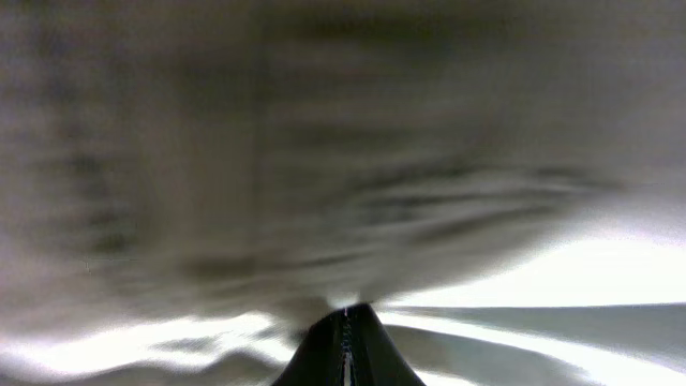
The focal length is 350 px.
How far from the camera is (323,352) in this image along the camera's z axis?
0.064m

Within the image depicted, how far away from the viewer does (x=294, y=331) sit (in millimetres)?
119

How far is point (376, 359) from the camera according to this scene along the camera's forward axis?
0.199ft
